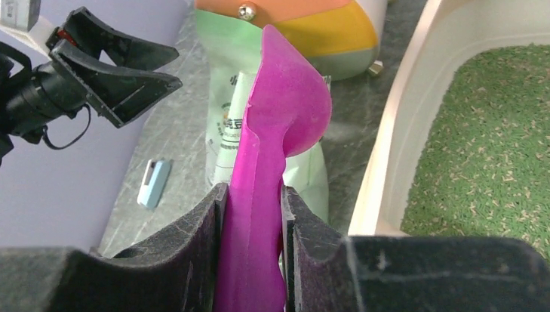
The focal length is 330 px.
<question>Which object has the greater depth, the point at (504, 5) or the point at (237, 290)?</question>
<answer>point at (504, 5)</answer>
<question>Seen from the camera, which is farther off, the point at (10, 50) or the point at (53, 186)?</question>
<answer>point at (53, 186)</answer>
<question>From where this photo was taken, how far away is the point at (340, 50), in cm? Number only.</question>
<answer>41.4</answer>
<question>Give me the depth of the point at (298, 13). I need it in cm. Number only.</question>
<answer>36.5</answer>
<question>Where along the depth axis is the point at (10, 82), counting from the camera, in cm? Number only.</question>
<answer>35.0</answer>
